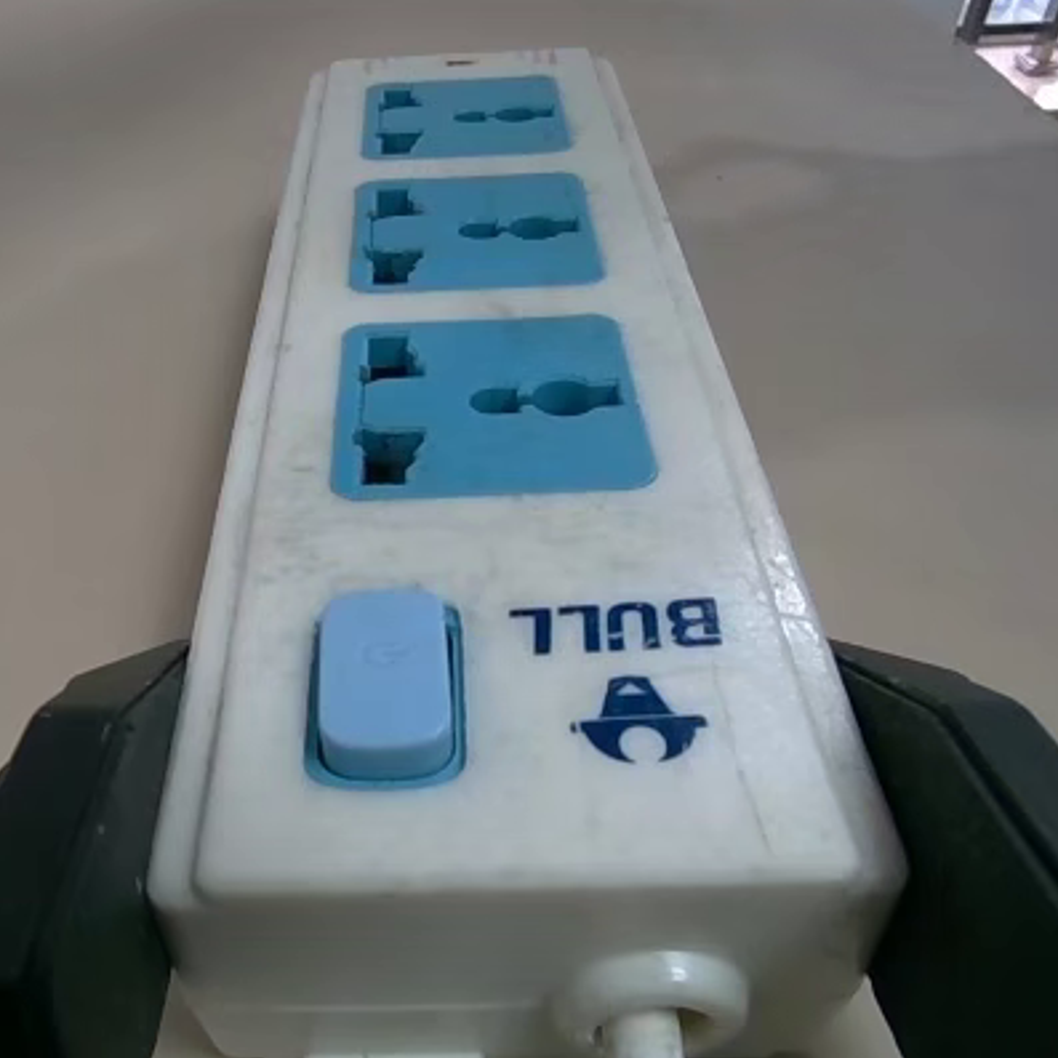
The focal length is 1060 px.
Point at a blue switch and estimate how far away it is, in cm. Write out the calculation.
Location: (387, 678)
Edges: (310, 687), (459, 687)
Size in pixels = 459 - 310 = 149 px
Physical size ≈ 1.2 cm
Depth = focal length * physical size / size in pixels = 1060 * 1.2 / 149 = 8.5 cm
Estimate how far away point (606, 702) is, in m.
0.084
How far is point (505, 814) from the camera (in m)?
0.077
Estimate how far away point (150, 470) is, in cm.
15.6
